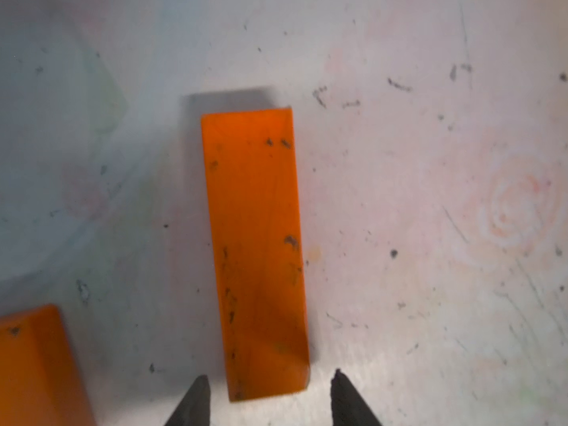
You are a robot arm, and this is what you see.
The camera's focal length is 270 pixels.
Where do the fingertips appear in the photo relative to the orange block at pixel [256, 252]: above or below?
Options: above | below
below
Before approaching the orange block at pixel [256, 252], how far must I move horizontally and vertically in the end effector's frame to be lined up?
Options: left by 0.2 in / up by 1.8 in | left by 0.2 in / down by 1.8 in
left by 0.2 in / up by 1.8 in
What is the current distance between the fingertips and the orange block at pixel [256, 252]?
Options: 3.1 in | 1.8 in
1.8 in
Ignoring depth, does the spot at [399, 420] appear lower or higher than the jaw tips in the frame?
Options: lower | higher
lower
